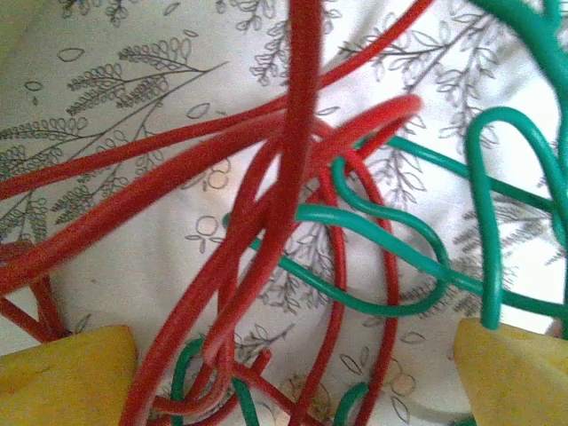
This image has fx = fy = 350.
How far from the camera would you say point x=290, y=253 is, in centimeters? Around 9.4 centimeters
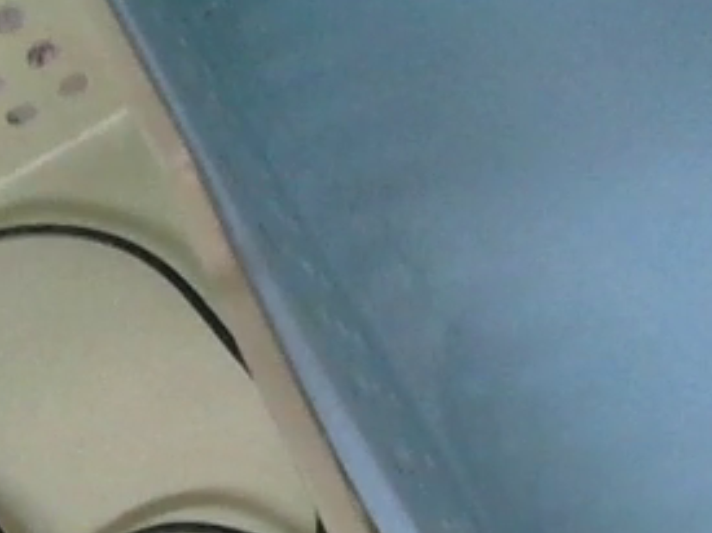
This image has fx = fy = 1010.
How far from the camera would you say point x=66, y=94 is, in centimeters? Around 24.0 centimeters
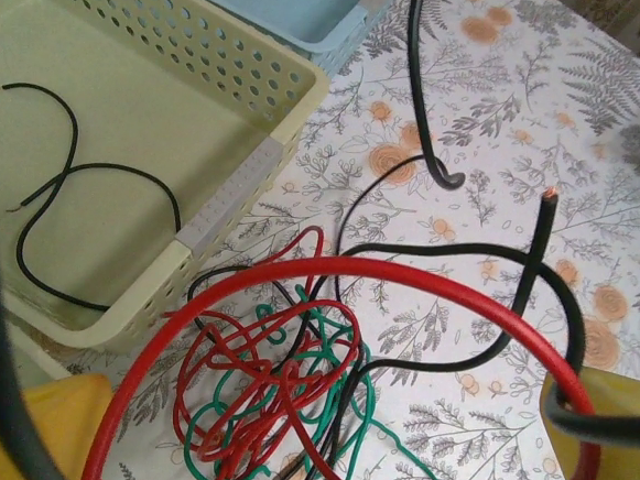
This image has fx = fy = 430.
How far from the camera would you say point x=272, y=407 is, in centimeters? Around 24.1 centimeters
